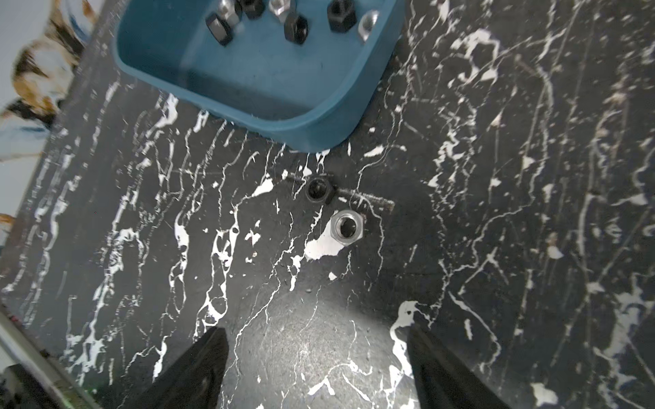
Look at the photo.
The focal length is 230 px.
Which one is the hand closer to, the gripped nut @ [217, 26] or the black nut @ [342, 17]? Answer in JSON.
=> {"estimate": "black nut"}
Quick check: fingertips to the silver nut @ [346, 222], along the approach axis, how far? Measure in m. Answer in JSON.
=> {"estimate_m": 0.091}
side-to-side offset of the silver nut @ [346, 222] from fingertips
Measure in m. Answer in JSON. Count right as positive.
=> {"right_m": 0.021}
